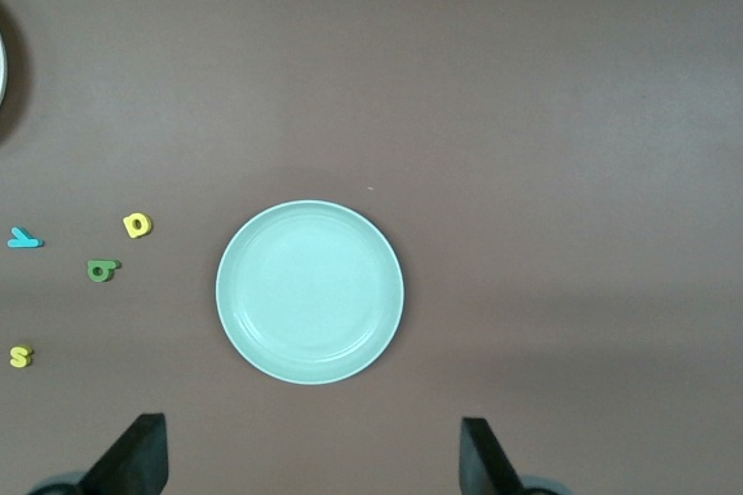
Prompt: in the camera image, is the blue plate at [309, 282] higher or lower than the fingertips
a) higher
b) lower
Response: a) higher

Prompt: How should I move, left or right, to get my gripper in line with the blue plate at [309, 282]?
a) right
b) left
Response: b) left

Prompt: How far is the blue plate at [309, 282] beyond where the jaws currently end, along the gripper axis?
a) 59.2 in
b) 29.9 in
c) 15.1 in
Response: c) 15.1 in

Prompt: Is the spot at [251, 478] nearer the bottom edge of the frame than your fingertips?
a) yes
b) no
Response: a) yes

